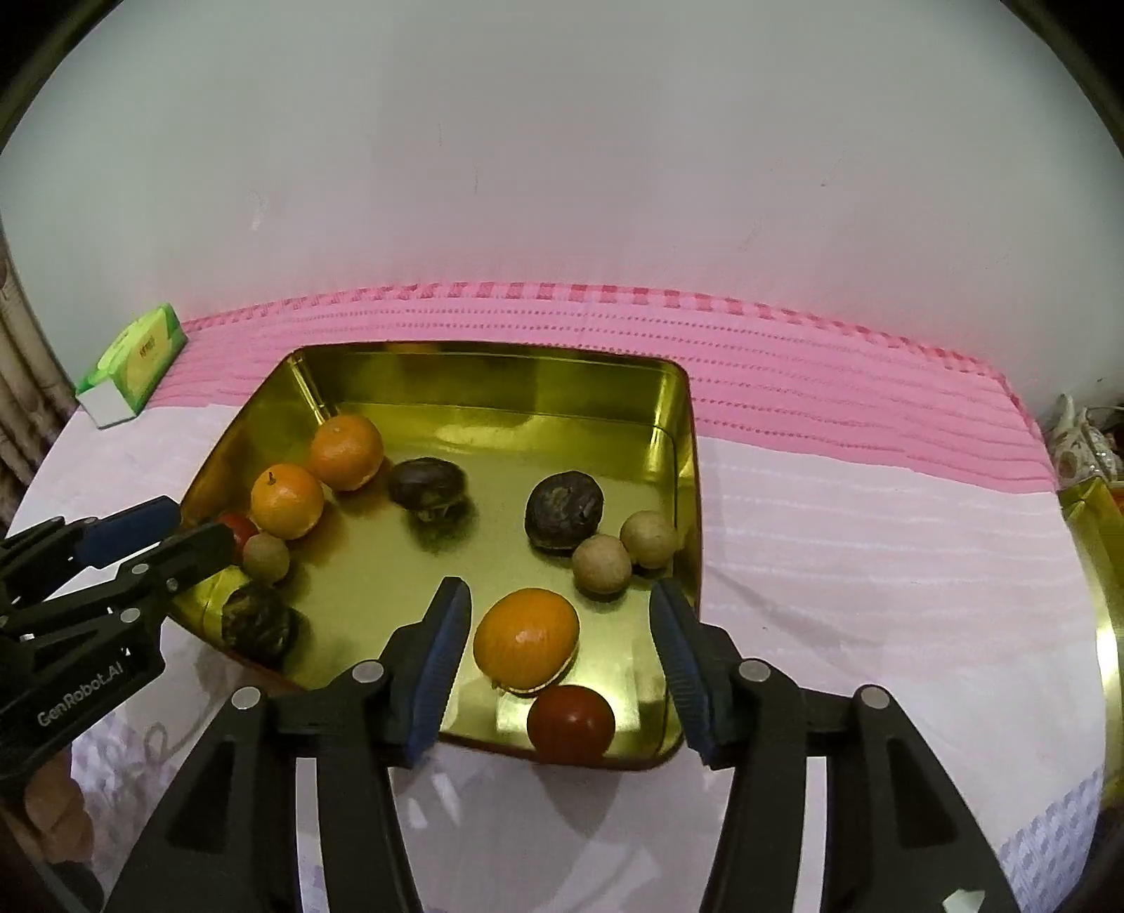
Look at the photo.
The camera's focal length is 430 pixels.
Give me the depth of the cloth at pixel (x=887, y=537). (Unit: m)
0.19 m.
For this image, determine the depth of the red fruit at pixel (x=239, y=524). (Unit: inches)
7 in.
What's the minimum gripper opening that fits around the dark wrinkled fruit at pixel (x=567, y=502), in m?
0.03 m.
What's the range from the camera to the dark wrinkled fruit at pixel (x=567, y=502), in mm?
182 mm.
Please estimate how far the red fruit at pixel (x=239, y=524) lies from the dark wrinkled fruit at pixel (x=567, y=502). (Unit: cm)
17 cm.
